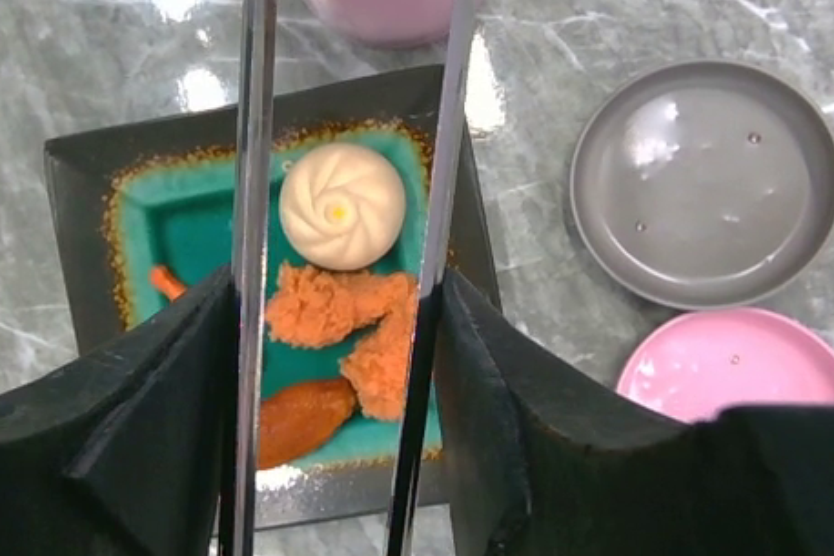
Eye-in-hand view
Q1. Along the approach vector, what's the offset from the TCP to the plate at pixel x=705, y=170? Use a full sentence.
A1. Counting only the direction the gripper points, the plate at pixel x=705, y=170 is ahead of the jaw tips by 5.6 inches.

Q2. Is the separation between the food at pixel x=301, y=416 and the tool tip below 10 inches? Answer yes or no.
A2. Yes.

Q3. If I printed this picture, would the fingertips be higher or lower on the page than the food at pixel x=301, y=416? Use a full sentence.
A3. The fingertips are higher in the picture.

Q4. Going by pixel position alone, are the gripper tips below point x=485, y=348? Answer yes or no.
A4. No.

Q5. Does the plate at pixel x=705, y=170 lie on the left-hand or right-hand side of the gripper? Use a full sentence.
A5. Horizontally, the plate at pixel x=705, y=170 is offset from the gripper to the right.

